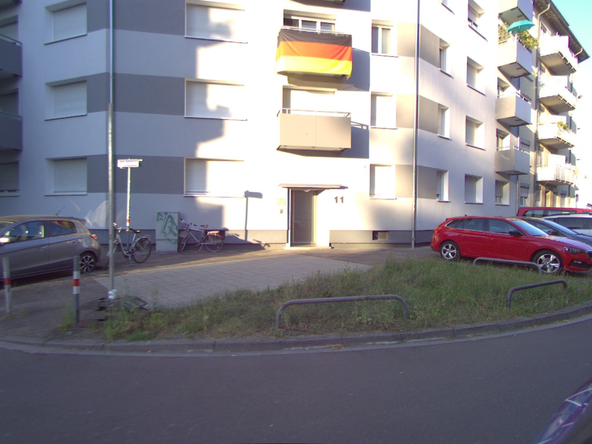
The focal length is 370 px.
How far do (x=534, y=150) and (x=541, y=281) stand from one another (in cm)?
2180

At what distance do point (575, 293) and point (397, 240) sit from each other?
27.4ft

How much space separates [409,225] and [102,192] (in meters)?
11.8

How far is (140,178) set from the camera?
13.0 meters

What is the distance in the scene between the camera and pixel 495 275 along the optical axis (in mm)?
8268

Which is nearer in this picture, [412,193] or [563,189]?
[412,193]

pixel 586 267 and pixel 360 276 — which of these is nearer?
pixel 360 276

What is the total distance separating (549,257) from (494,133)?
40.9ft

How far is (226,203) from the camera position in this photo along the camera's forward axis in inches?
538

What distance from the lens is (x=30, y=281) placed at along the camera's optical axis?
323 inches

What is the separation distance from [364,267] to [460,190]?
36.5 ft

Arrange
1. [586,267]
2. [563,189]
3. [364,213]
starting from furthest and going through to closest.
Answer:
[563,189]
[364,213]
[586,267]

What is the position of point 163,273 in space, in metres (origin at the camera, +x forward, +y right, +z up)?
(8.80, -3.22, -1.20)

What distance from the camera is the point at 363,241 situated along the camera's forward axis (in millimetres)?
14923

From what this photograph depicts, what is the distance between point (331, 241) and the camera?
48.1 feet

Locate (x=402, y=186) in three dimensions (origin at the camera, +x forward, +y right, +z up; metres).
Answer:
(15.09, 4.33, 1.39)

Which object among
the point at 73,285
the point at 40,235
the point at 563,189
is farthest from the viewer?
the point at 563,189

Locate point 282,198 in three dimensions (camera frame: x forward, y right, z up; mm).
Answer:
(14087, -525, 857)

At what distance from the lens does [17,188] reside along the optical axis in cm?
1492

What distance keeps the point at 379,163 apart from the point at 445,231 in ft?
14.1

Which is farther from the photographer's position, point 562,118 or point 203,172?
point 562,118

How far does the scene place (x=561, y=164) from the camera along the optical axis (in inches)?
1086

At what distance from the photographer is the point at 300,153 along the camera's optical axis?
1419 centimetres
